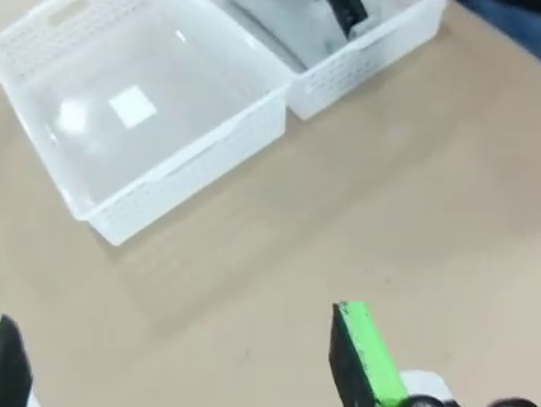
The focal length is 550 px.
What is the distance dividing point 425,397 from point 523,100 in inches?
18.18

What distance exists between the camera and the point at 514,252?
422mm

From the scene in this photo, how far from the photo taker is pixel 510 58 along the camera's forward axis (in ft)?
1.698

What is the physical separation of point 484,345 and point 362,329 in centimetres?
30.6

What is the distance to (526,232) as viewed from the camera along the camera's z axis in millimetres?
428

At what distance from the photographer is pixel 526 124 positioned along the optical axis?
0.474 meters

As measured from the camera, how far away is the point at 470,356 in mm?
387

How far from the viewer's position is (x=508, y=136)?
47.1 centimetres

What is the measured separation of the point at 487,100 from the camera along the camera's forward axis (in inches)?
19.30

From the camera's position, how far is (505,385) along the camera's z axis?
1.221ft

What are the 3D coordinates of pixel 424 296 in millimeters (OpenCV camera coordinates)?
(121, 72, 417)

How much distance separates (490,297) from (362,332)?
12.62 inches

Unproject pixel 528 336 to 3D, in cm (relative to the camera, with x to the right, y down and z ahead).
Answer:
(20.0, 10.2, 38.6)

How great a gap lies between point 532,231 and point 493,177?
6.1 cm

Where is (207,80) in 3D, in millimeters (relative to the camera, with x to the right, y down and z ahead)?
(-65, -128, 558)

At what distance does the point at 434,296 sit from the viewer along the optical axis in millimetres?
415
